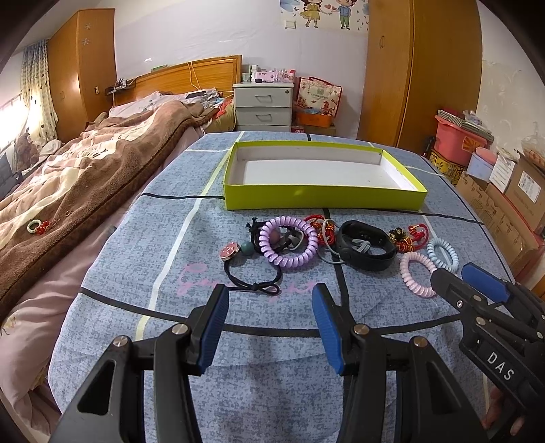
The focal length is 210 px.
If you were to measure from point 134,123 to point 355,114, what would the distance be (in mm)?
1773

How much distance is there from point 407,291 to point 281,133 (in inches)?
16.71

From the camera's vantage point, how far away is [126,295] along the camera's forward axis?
153 millimetres

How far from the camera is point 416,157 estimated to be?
413 mm

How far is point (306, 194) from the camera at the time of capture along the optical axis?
0.23 meters

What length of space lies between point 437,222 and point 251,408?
31.7 centimetres

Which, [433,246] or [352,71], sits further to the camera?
[352,71]

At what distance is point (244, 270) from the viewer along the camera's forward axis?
18.1cm

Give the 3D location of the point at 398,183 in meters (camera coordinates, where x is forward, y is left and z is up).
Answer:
(0.299, -0.220, 0.087)

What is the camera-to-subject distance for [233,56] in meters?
1.23

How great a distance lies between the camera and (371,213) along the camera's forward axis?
0.24 meters

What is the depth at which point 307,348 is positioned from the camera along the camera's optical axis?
0.416 ft

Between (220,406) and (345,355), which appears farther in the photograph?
(220,406)

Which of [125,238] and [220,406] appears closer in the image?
[220,406]

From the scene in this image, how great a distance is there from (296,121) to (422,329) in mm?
1651

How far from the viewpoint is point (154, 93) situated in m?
1.37

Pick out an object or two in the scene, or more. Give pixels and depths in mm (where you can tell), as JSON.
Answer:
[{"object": "bed", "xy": [164, 211], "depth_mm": 230}, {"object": "black hair tie", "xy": [254, 277]}]

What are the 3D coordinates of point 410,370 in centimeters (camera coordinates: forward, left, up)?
(5.2, -5.3, -5.1)
